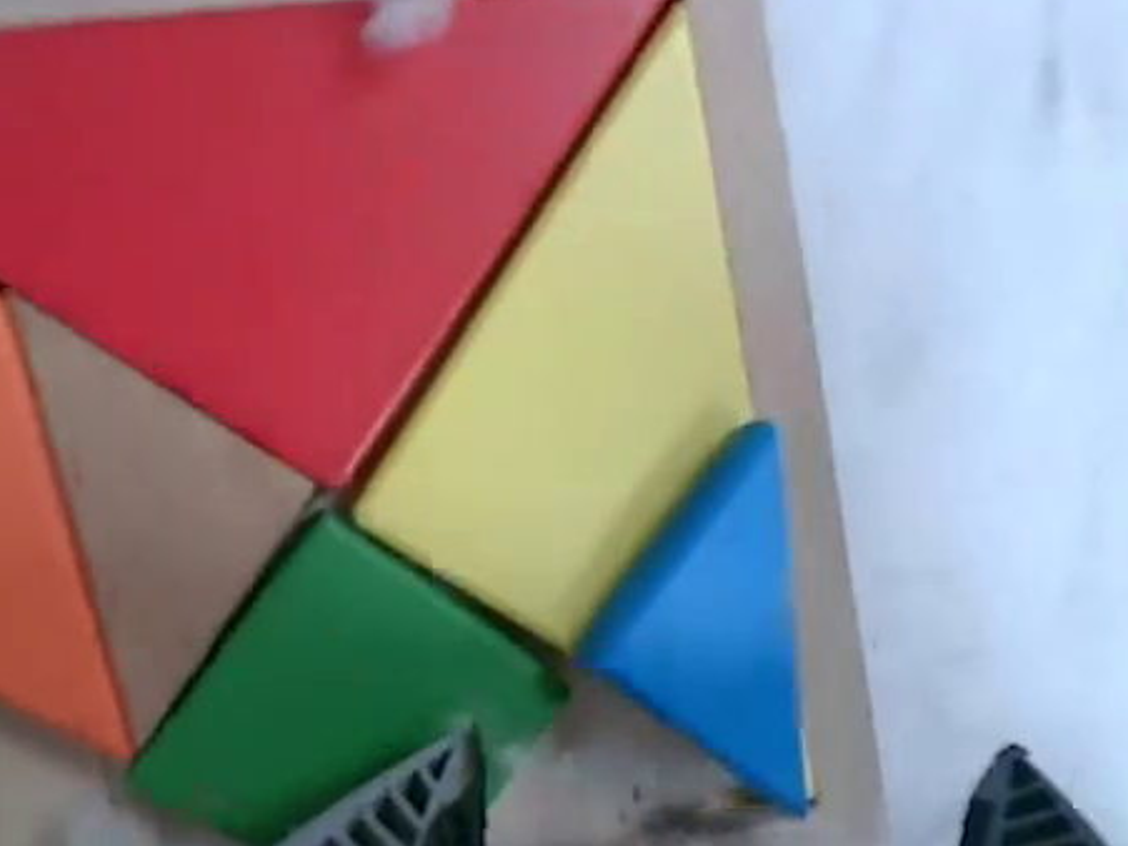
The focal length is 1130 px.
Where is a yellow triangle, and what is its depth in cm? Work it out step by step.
Location: (553, 444)
Opposite edges: (510, 260), (754, 417)
Span in the image = sqrt((754 - 510)^2 + (417 - 260)^2) = 290 px
Actual span: about 3.4 cm
Depth = focal length * actual span / span in the image = 1130 * 3.4 / 290 = 13.2 cm
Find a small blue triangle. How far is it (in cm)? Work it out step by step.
Location: (716, 621)
Opposite edges: (586, 633), (796, 617)
Span in the image = sqrt((796 - 586)^2 + (633 - 617)^2) = 211 px
Actual span: about 2.5 cm
Depth = focal length * actual span / span in the image = 1130 * 2.5 / 211 = 13.4 cm
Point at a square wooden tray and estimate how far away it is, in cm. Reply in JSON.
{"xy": [816, 469], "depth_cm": 13.9}
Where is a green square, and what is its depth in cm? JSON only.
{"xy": [338, 692], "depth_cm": 12.6}
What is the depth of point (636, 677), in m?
0.13
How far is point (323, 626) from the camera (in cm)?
12.4
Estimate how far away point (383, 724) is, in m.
0.13
